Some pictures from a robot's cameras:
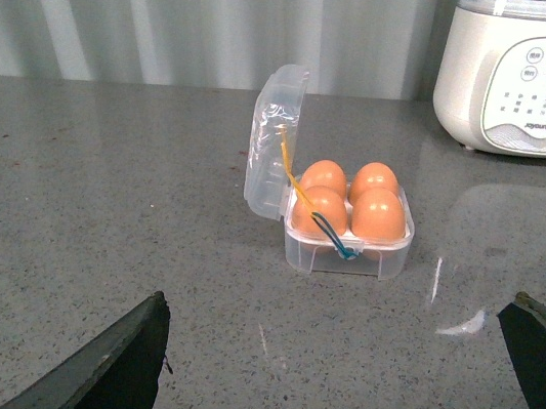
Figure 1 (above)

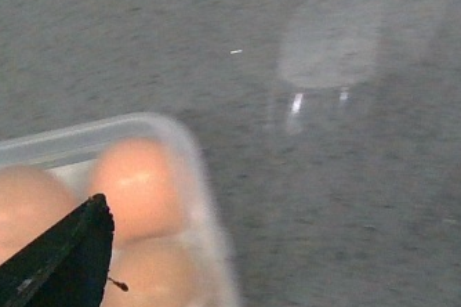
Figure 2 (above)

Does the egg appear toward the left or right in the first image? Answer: Right.
